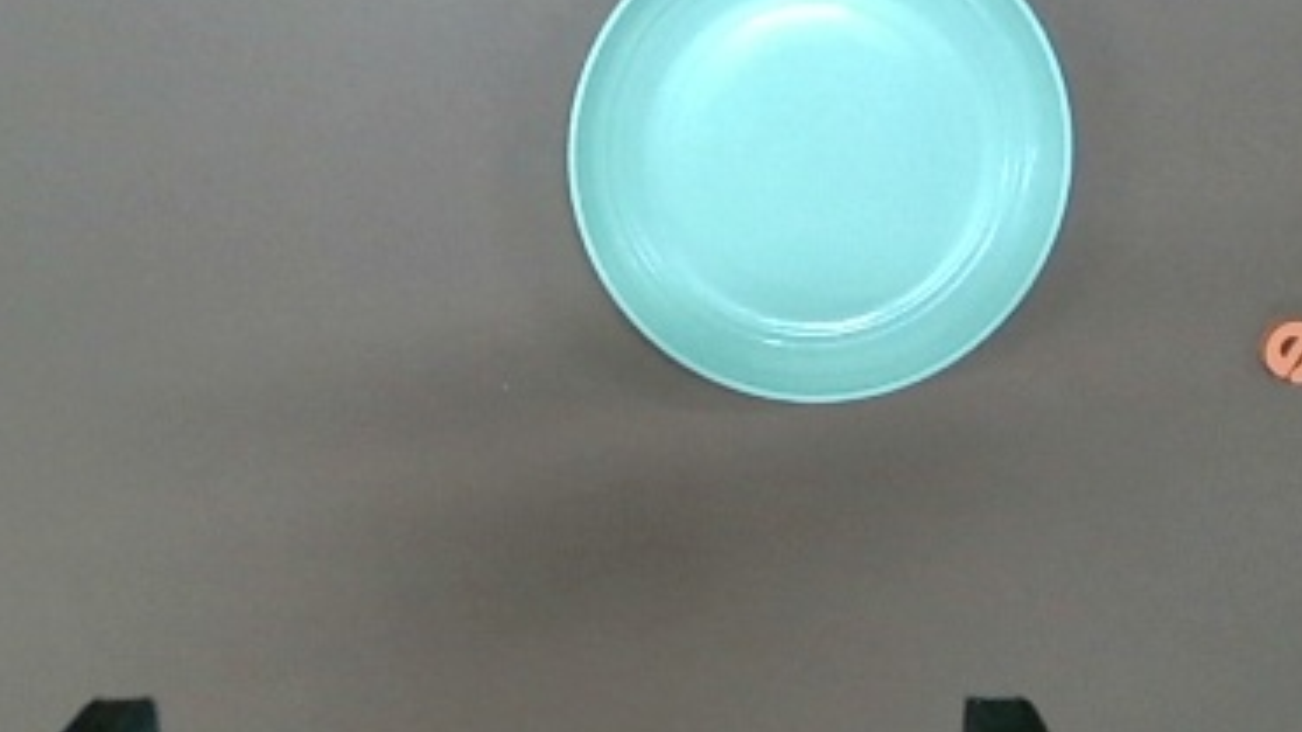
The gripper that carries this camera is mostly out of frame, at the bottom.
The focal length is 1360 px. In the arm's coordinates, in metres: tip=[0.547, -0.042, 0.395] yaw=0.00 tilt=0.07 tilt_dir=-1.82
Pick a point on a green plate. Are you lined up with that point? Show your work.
Green plate: pixel (824, 145)
Going straight down, the gripper lands at: (643, 216)
Error right in the image ≈ 0.073 m
Error up in the image ≈ 0.026 m
Image right, in the arm's axes = (cos(yaw), sin(yaw)) = (cos(0.00), sin(0.00)) = (1.000, 0.000)
Image up, in the arm's axes = (-sin(yaw), cos(yaw)) = (0.000, 1.000)
Move = error right · image right + error up · image up = 0.073 · (1.000, 0.000) + 0.026 · (0.000, 1.000) = (0.073, 0.026) m
Target = tip + move = (0.547, -0.042) + (0.073, 0.026) = (0.620, -0.016) m
Distance to move = √(0.073² + 0.026²) = 0.077 m
Lined up (within 0.02 m)? 0.077 ≥ 0.02, so no
